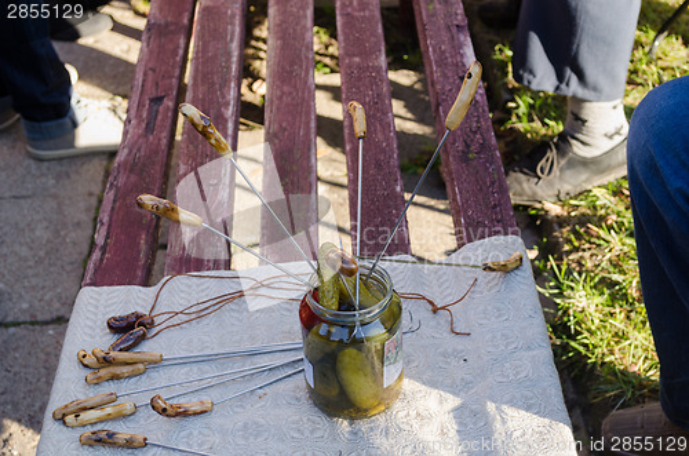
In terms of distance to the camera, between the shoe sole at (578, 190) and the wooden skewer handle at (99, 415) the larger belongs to the shoe sole.
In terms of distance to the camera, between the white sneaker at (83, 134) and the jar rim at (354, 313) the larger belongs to the white sneaker.
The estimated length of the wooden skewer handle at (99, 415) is 0.3 feet.
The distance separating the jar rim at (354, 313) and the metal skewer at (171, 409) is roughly 1.0 feet.
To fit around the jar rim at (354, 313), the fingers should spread 0.3 feet.
